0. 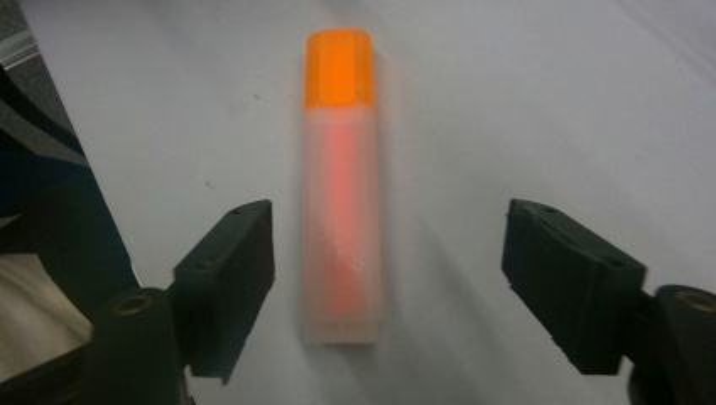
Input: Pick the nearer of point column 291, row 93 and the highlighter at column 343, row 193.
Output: the highlighter at column 343, row 193
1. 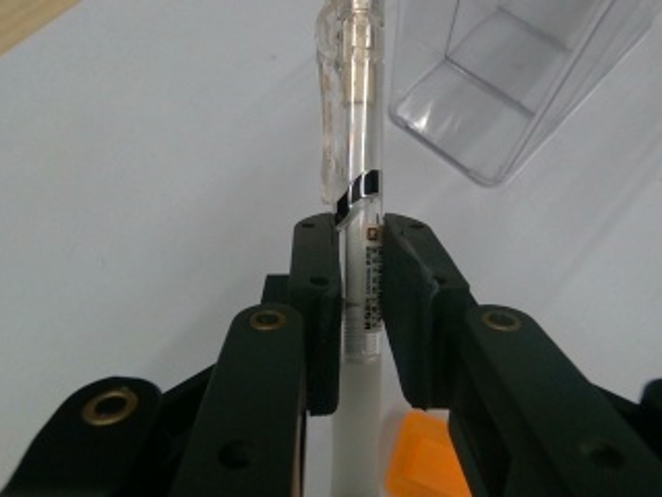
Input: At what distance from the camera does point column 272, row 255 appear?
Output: 0.180 m
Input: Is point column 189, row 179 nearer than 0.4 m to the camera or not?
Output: yep
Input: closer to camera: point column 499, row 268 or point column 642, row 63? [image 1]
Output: point column 499, row 268
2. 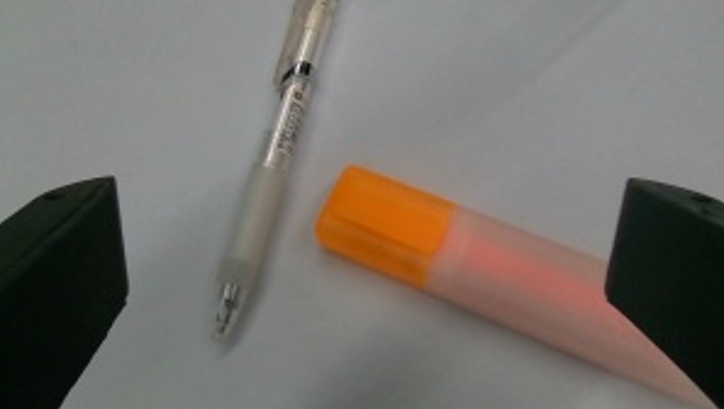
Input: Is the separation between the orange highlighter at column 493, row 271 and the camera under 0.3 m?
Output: yep
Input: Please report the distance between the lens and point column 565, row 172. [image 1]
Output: 0.187 m
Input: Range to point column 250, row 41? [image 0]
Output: 0.161 m
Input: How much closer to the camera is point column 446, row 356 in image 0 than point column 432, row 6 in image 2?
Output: 0.086 m
